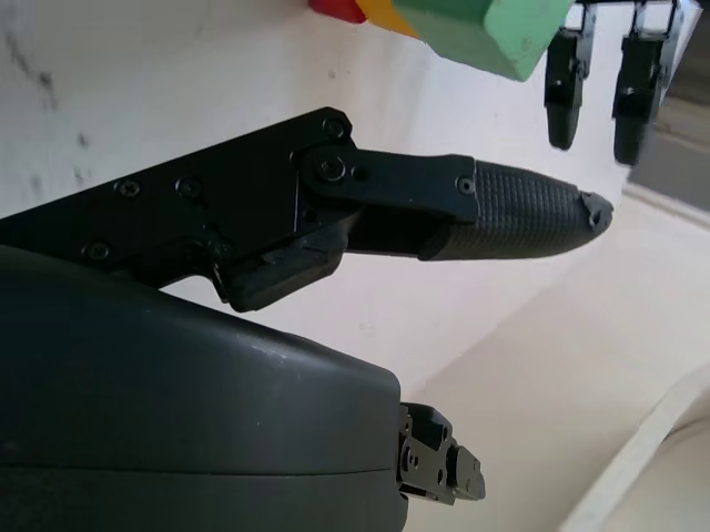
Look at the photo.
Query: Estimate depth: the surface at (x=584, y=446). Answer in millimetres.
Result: 678 mm
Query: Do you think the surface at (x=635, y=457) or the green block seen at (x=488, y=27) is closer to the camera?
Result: the green block seen at (x=488, y=27)
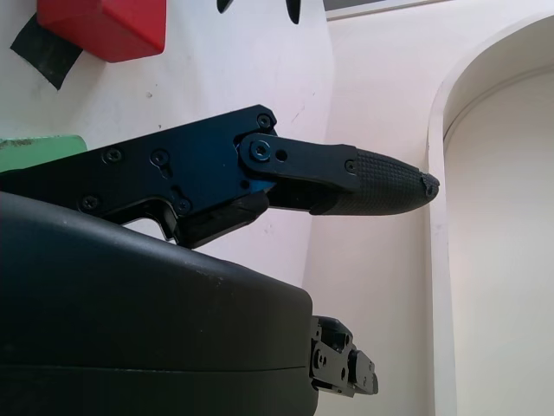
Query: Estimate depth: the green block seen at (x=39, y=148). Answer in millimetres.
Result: 135 mm
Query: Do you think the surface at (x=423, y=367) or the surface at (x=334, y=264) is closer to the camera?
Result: the surface at (x=423, y=367)
